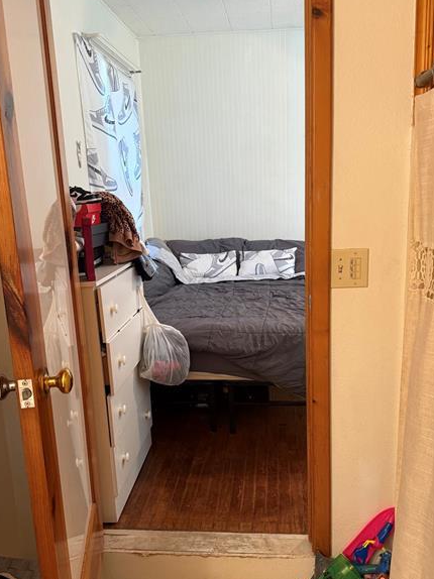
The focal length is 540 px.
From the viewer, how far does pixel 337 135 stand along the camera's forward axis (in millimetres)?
1503

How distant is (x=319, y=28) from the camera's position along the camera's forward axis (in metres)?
1.45

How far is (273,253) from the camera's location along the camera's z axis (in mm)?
4303

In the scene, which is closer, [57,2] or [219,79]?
[57,2]

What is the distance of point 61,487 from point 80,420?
46 cm

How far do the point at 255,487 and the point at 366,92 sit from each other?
168cm

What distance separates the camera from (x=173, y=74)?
182 inches

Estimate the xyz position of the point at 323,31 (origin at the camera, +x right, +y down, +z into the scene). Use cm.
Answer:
(28, -68, 145)

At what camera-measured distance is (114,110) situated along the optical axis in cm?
375

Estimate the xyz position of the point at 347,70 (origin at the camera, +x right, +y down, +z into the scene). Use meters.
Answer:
(0.35, -0.59, 1.47)

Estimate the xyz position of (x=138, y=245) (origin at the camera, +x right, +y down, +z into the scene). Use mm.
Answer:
(-330, -184, 2286)

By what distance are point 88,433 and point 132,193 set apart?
2.71m

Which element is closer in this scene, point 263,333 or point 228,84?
point 263,333

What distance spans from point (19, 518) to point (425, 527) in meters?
1.34

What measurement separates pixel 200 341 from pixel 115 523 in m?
1.02

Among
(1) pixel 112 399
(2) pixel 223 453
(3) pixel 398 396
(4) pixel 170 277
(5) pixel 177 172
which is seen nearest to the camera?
(3) pixel 398 396

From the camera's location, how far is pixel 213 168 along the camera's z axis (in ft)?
15.5

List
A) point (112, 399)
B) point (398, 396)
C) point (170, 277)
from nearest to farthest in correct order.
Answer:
1. point (398, 396)
2. point (112, 399)
3. point (170, 277)

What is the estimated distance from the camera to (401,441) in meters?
1.61

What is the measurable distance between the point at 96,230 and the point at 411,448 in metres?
1.36

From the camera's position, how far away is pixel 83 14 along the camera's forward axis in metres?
3.34

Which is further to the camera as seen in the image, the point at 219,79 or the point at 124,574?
the point at 219,79

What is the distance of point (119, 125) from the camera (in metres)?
3.86
